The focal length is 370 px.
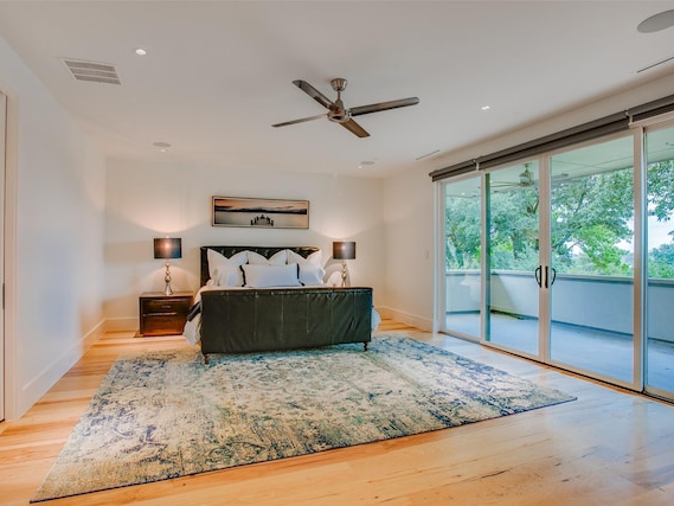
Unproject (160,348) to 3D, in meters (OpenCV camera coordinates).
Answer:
(-2.16, 1.17, 4.48)

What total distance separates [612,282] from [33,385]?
16.3ft

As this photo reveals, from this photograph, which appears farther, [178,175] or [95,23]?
[178,175]

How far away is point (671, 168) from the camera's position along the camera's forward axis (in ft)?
10.1

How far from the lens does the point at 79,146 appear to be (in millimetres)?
4091

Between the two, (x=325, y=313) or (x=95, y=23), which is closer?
(x=95, y=23)

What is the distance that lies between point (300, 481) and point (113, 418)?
1.51 metres

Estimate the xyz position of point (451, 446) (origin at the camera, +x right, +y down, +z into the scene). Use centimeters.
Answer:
(70, 118, 230)

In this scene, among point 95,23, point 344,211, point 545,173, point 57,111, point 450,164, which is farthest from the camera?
point 344,211

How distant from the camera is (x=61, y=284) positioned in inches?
137

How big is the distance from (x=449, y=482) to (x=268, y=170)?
5.32m

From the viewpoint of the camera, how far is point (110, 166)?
5.42m

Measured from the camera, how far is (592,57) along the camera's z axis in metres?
2.70

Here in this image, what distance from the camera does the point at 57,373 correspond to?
3.31 m

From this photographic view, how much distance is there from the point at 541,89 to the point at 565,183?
111 centimetres

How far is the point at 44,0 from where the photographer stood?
2.02 m

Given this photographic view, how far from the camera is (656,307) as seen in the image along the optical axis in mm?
3178

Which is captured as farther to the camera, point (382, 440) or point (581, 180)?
point (581, 180)

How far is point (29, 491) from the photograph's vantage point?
1.77 metres

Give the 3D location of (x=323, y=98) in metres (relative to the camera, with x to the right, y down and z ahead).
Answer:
(-0.10, -1.17, 2.82)

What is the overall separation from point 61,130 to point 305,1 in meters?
2.85

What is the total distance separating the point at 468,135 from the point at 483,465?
141 inches

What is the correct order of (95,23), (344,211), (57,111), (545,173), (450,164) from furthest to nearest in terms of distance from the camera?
(344,211)
(450,164)
(545,173)
(57,111)
(95,23)
